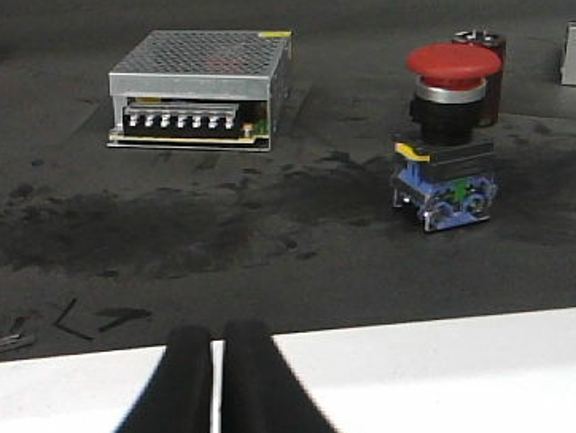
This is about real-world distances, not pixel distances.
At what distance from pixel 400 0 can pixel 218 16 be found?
18.7cm

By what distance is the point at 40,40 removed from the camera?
0.687m

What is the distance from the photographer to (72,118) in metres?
0.502

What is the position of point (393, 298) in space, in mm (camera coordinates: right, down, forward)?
(41, 32, 312)

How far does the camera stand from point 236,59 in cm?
47.6

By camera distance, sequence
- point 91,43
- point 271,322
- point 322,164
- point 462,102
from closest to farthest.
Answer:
point 271,322, point 462,102, point 322,164, point 91,43

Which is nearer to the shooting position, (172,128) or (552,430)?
(552,430)

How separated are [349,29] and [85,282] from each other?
44.4cm

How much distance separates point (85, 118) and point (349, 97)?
0.177 metres

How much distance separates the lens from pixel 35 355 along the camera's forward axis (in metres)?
0.278

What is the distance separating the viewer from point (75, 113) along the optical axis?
50.9 cm

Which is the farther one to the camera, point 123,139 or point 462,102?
point 123,139

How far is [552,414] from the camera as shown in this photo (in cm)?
22.3

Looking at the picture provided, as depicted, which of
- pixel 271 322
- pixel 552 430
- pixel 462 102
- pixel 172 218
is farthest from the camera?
pixel 172 218

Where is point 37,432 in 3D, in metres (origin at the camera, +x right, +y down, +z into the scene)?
(-0.071, 0.061, 0.221)

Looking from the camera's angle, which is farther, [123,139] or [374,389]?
[123,139]

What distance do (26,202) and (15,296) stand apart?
0.089 meters

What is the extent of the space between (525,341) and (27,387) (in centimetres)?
15.2

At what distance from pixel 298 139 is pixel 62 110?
0.168 m

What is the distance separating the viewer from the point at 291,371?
0.332ft

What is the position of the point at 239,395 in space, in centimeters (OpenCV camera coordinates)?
(-0.6, 2.2, 9.6)

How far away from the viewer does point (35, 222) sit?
0.370m

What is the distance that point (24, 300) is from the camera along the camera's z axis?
0.309 m
